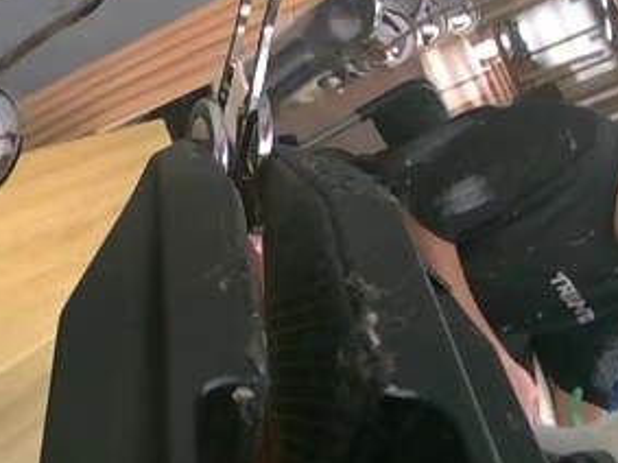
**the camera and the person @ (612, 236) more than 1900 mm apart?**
no

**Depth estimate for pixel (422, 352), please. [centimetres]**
Pixel (422, 352) sits about 6.9 cm away.

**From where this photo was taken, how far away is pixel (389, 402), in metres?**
Looks like 0.065 m.

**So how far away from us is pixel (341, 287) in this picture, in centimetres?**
Pixel (341, 287) sits about 7.3 cm away.

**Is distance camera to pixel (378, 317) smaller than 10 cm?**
yes

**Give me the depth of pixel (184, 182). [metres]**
It's about 0.081 m away.

